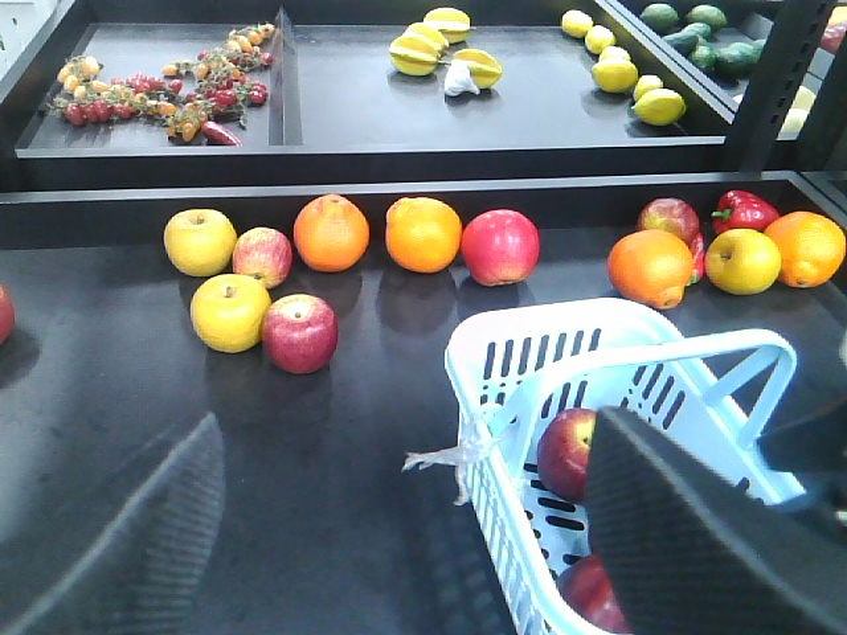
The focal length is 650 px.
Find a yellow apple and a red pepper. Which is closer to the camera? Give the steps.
Yellow apple: at (201, 237), depth ≈ 74.5 cm
Red pepper: at (743, 208), depth ≈ 86.0 cm
Compare the depths: 74.5 < 86.0
Closer: yellow apple
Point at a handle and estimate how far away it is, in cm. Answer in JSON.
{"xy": [772, 351], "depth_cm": 42.0}
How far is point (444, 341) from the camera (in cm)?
72.5
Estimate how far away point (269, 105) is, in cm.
116.2
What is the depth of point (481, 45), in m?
1.423
